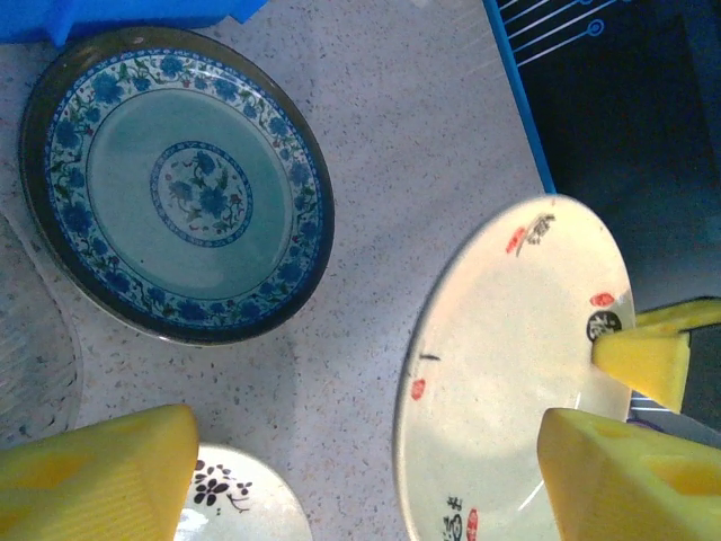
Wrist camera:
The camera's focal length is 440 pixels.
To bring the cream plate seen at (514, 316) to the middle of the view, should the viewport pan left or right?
Right.
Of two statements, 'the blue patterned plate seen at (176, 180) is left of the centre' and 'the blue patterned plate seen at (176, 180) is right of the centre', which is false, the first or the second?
The second.
